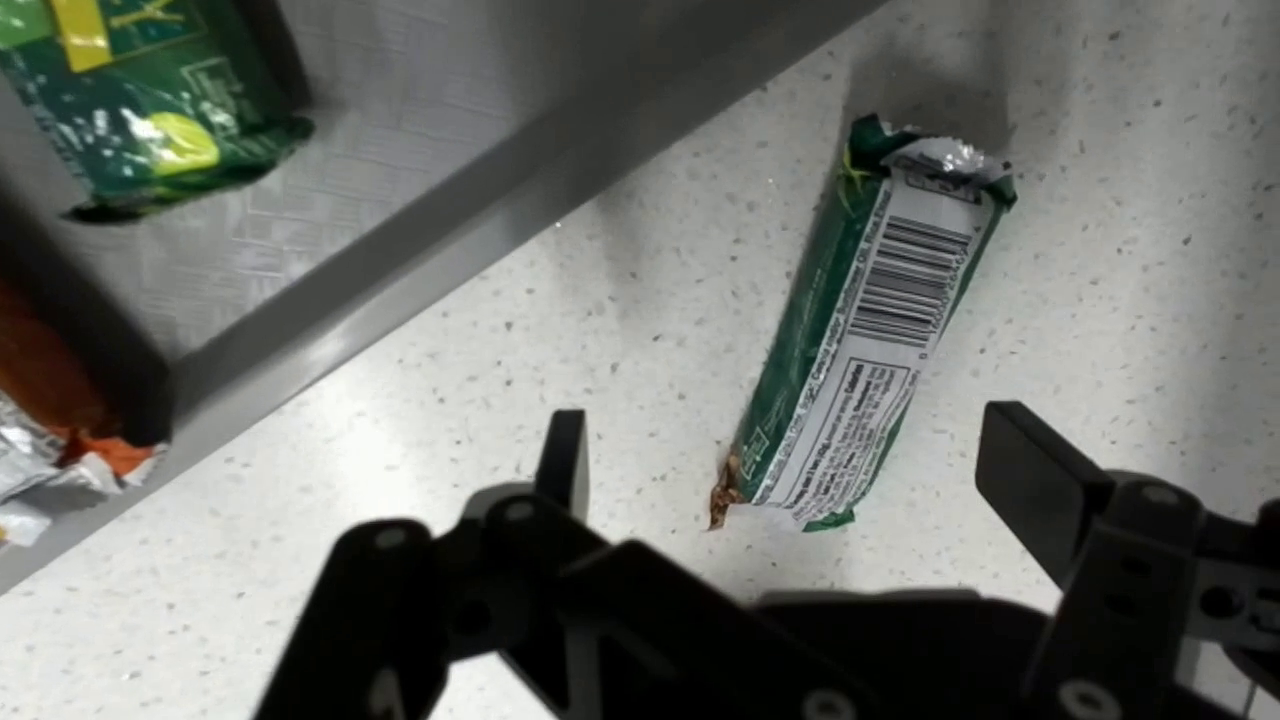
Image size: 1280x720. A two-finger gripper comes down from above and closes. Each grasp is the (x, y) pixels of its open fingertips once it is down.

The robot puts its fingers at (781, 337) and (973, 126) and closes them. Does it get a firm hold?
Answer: No

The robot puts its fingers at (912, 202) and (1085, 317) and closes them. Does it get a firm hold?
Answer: No

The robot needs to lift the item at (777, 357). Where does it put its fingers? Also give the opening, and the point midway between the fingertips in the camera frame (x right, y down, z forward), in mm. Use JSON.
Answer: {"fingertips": [[695, 391], [949, 347]], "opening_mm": 78, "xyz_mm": [52, 5, 215]}

